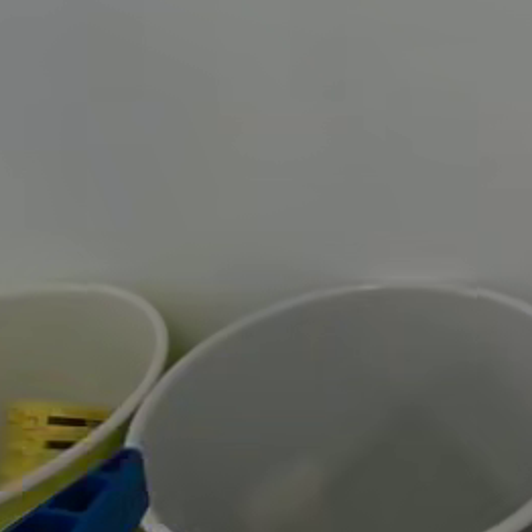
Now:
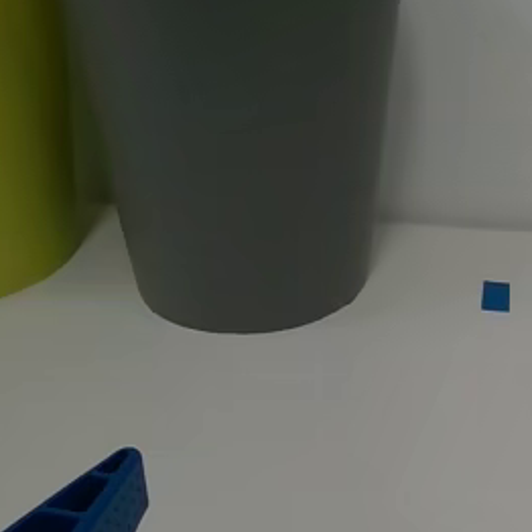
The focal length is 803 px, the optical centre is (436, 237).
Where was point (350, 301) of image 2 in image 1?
out of view
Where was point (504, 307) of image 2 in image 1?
out of view
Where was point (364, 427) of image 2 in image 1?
out of view
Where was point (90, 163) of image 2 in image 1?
out of view
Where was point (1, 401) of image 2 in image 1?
out of view
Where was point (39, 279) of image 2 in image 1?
out of view
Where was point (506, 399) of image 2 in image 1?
out of view
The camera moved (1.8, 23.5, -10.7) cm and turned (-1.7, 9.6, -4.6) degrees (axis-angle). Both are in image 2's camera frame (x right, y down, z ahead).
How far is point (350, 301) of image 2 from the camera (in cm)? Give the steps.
Match in image 1: out of view, so can't triangulate
Depth by eye ≈ 53.2 cm
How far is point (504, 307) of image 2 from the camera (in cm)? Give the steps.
Match in image 1: out of view, so can't triangulate
Depth by eye ≈ 53.6 cm
